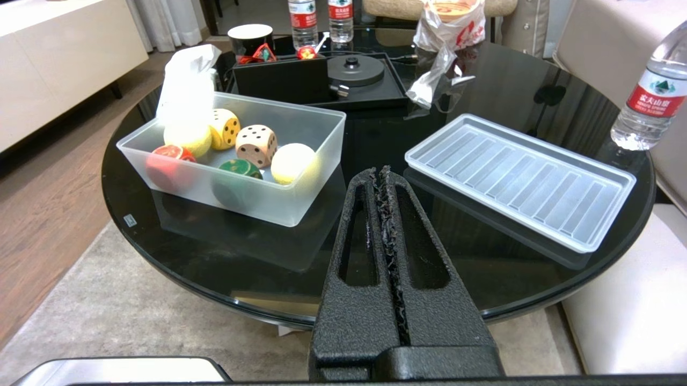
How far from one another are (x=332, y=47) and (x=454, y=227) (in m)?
0.66

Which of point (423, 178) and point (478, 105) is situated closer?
point (423, 178)

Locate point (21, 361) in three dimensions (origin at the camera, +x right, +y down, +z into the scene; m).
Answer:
(-0.679, 0.361, 0.736)

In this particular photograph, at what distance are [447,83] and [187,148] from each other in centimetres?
51.4

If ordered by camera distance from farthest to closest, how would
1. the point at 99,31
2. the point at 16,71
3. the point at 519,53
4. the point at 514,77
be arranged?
the point at 99,31 → the point at 16,71 → the point at 519,53 → the point at 514,77

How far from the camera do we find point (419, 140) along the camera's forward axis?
577 millimetres

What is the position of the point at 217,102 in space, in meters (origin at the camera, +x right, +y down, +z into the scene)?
(-0.200, -0.139, 0.556)

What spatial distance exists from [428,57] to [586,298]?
0.63 meters

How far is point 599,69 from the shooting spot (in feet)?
3.94

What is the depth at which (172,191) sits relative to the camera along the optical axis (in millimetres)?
475

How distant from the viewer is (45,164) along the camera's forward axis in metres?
1.29

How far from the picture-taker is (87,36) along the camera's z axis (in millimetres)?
1440

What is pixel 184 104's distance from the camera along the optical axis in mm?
624

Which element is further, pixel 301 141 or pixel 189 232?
pixel 301 141

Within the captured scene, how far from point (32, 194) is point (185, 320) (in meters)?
0.81

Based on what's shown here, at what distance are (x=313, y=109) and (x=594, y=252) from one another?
1.286 feet

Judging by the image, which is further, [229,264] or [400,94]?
[400,94]

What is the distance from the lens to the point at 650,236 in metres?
0.76

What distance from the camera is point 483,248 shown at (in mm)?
408

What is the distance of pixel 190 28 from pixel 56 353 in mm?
2022

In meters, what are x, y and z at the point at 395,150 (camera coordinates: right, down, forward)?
(0.079, -0.063, 0.557)

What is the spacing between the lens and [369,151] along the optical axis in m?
0.56

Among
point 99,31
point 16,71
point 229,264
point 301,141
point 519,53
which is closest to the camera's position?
point 229,264
